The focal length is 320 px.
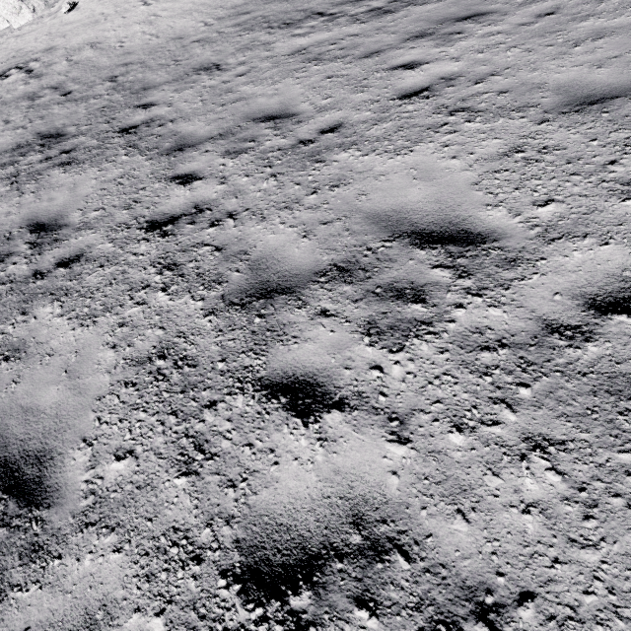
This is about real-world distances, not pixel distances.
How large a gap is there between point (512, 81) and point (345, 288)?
3.88m

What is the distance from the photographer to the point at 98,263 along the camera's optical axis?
4059 mm

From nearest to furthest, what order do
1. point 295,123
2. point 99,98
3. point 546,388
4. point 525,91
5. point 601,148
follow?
point 546,388 < point 601,148 < point 525,91 < point 295,123 < point 99,98

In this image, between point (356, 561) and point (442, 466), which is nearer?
point (356, 561)

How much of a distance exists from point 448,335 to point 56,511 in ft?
10.4

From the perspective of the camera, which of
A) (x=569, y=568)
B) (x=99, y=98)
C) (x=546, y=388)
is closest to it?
(x=569, y=568)

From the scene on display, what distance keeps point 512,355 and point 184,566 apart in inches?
98.8

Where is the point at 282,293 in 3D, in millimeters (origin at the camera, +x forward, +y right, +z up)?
(3027, -317, 213)

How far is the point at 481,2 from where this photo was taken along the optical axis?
20.1 feet

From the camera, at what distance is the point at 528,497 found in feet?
5.67

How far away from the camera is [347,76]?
223 inches

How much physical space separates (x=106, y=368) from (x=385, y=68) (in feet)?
20.5

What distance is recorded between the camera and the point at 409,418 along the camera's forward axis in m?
2.11

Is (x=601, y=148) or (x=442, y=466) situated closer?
(x=442, y=466)

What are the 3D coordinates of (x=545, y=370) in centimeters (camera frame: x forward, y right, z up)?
(209, 152, -36)

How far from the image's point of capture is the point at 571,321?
221 cm

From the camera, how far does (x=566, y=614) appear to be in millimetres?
1456

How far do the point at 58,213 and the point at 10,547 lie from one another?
4819 mm

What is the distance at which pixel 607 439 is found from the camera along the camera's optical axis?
180 cm

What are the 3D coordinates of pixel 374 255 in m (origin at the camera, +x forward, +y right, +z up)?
(3.04, 0.57, 0.57)

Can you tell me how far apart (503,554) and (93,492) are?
269 centimetres

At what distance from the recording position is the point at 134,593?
74.7 inches

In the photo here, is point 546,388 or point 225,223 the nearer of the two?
point 546,388
